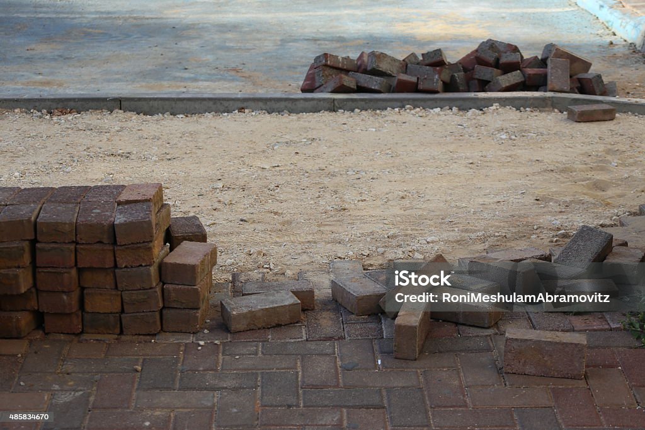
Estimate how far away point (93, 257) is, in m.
4.08
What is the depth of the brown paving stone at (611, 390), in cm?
377.3
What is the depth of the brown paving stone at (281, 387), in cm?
383.6
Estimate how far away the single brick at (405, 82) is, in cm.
978.1
